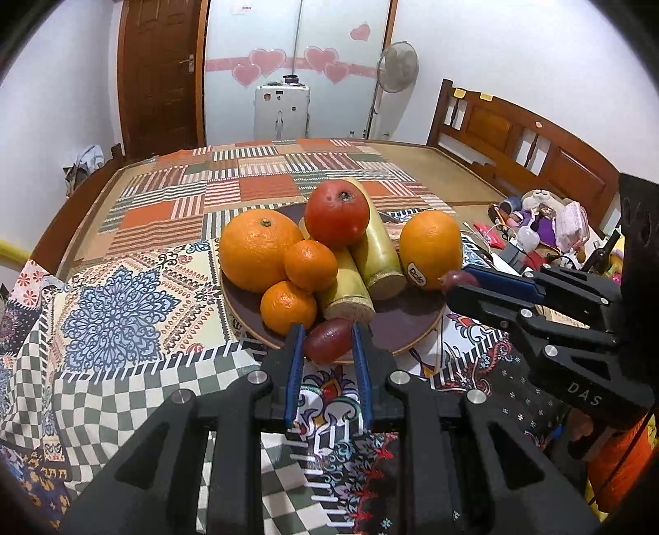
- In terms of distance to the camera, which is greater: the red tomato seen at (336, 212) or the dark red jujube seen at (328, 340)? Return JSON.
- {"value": "red tomato"}
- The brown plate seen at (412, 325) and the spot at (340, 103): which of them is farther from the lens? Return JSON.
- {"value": "spot at (340, 103)"}
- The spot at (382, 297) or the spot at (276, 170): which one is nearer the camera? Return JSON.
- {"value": "spot at (382, 297)"}
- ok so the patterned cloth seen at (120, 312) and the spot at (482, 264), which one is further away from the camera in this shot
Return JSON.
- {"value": "spot at (482, 264)"}
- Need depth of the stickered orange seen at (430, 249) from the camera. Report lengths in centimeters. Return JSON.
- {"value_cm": 16.5}
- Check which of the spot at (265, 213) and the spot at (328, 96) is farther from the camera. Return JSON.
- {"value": "spot at (328, 96)"}
